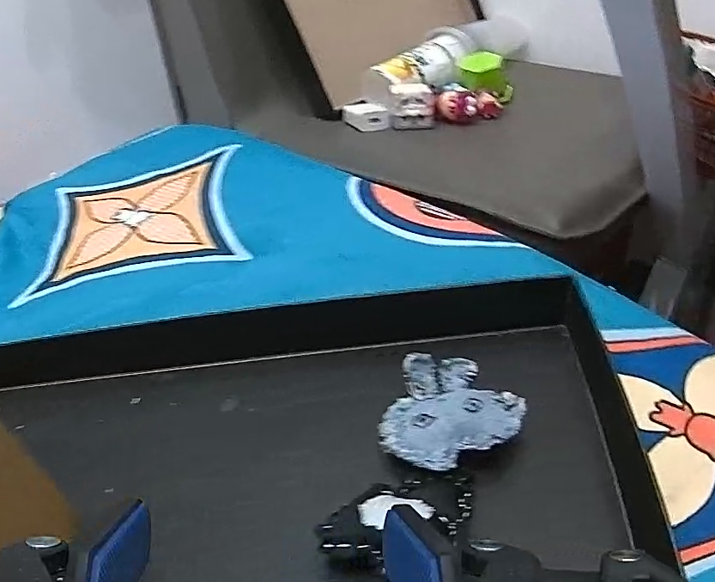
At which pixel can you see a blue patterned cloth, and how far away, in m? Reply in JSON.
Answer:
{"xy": [160, 231], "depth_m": 0.474}

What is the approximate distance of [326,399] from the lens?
12.32 inches

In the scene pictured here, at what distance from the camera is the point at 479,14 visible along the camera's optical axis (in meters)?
0.873

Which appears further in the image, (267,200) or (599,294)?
(267,200)

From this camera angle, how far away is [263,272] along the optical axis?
0.416 meters

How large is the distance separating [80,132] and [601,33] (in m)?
1.224

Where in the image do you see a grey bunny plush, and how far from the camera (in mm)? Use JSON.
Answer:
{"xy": [449, 425], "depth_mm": 267}

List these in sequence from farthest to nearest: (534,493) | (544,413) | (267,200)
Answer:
1. (267,200)
2. (544,413)
3. (534,493)

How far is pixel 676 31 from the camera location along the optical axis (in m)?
0.356

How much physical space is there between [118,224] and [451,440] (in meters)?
0.346

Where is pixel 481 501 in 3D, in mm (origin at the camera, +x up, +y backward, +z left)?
(-87, -257, -54)

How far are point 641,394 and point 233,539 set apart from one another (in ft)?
0.677

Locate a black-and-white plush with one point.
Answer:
[377, 520]

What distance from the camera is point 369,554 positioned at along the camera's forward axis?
0.749 ft

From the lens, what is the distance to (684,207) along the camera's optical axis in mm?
513

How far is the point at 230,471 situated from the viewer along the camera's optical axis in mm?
283

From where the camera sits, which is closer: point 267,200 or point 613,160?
point 267,200

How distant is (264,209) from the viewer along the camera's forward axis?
47.5 centimetres

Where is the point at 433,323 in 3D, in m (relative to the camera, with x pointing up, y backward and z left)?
(-0.016, -0.331, -0.039)

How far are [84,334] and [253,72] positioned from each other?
46.1 centimetres

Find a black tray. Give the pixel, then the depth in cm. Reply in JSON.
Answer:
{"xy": [247, 438], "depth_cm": 29.8}
